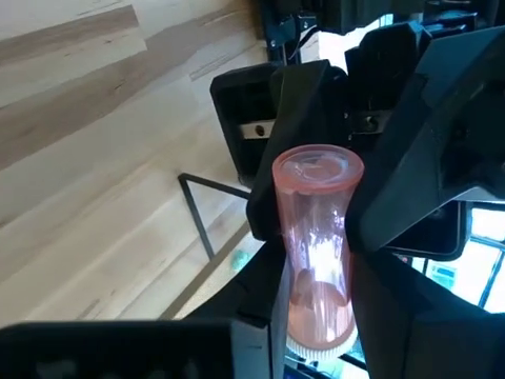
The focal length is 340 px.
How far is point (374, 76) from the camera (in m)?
0.159
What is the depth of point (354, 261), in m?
0.092
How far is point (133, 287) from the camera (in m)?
0.434
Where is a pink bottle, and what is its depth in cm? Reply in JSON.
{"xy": [317, 170], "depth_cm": 9.4}
